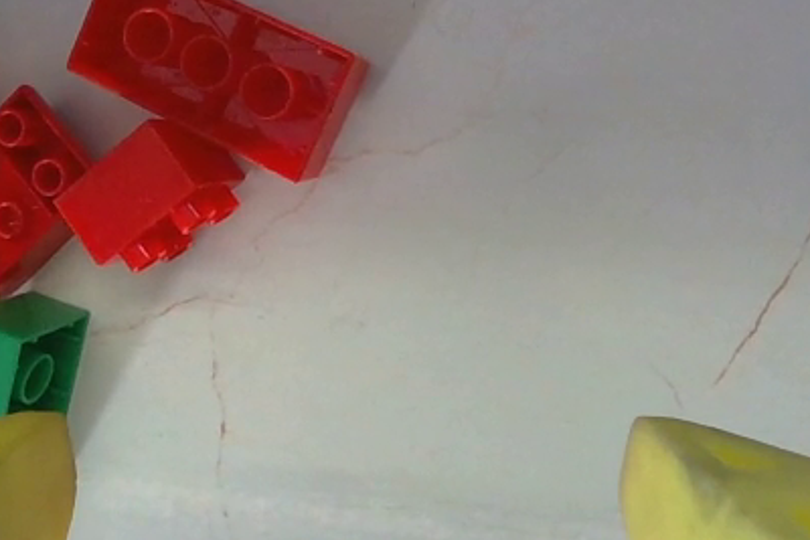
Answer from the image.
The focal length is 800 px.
Aiming the tool tip at the long red lego at (x=215, y=63) without moving forward requires 0.03 m left and 0.01 m up.
The forward distance from the fingertips along the tool axis to the long red lego at (x=215, y=63) is 0.11 m.
